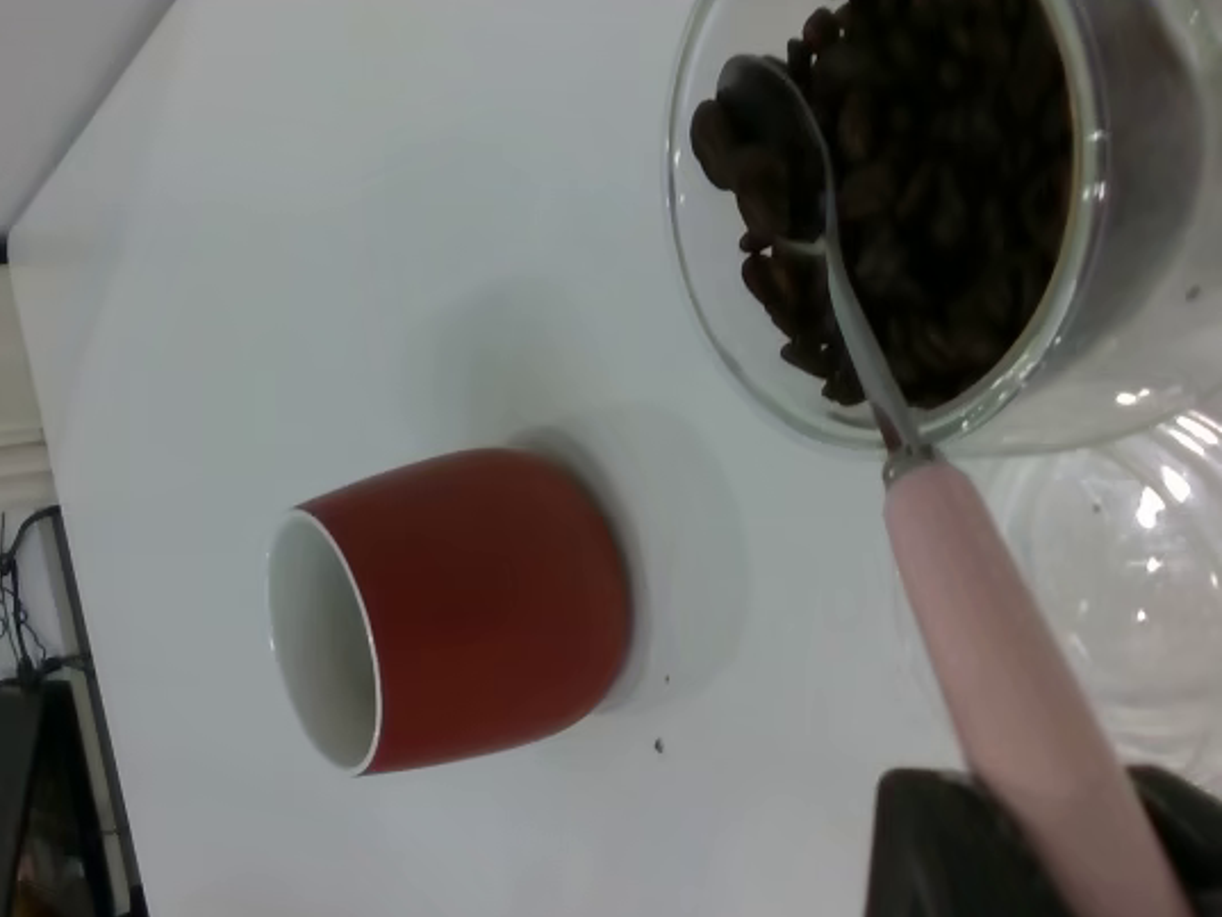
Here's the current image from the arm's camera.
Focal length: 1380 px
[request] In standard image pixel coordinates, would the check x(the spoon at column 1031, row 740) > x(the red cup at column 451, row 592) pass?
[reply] Yes
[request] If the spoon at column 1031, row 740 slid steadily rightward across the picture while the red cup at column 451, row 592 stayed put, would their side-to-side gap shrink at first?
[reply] No
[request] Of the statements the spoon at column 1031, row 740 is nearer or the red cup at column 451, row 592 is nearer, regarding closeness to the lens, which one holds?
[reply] The spoon is nearer
